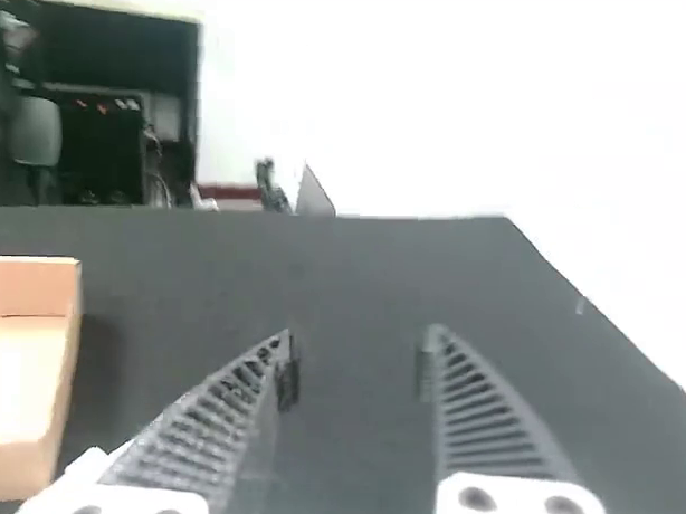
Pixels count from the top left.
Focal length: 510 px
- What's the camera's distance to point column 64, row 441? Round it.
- 29 cm.
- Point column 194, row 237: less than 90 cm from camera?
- Yes.
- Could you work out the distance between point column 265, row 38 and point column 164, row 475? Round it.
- 157 cm.
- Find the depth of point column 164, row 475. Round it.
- 8 cm.
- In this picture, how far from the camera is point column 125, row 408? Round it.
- 32 cm.
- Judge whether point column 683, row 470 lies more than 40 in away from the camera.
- No.
